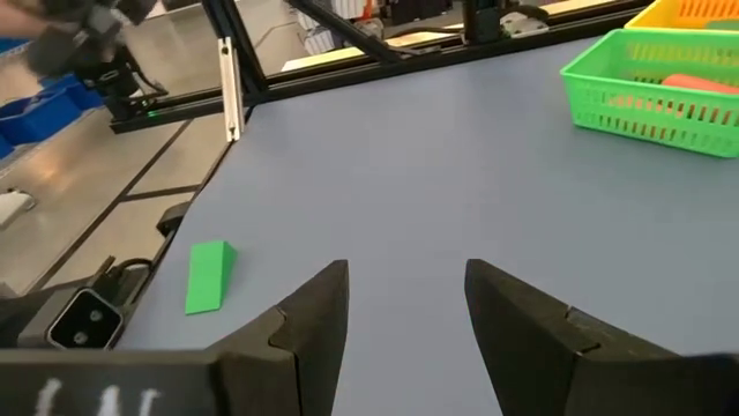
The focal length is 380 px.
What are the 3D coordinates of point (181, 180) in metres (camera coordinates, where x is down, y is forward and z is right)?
(-0.168, 2.097, -1.069)

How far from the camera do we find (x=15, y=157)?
2478 mm

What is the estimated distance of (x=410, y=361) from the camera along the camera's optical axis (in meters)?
0.214

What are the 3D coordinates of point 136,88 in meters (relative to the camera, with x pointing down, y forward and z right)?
(-0.201, 0.609, -0.385)

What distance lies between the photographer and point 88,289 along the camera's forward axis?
0.263 meters

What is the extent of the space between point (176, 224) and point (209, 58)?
11.684 feet

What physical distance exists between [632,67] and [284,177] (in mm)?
367

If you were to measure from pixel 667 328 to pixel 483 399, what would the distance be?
4.14 inches

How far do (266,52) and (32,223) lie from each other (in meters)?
2.036

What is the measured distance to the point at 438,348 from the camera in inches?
8.52

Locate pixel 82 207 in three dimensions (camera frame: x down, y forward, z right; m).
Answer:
(-0.020, 2.135, -1.666)

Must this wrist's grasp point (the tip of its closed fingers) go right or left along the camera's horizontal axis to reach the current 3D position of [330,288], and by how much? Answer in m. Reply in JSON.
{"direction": "left", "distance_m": 0.020}

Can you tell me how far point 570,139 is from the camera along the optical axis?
33.5 cm

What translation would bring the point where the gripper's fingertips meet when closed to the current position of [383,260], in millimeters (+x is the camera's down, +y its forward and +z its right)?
(18, 168, -2)

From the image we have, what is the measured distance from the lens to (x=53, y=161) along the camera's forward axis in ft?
9.199

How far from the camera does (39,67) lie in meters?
0.370

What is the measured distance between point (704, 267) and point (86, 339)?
0.397m

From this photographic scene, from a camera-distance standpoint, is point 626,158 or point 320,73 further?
point 320,73

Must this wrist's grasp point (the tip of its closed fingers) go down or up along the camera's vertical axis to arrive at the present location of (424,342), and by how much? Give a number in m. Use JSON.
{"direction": "down", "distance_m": 0.059}

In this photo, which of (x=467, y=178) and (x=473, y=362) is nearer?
(x=473, y=362)

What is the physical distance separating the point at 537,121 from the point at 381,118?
0.173 metres

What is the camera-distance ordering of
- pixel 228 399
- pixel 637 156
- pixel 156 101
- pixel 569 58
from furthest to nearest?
pixel 156 101 > pixel 569 58 > pixel 637 156 > pixel 228 399

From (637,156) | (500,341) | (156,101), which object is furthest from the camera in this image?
(156,101)

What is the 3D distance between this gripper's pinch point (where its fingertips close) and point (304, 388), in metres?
0.053

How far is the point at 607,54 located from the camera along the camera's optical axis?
1.174 ft

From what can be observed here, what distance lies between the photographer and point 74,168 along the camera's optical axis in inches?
102.94
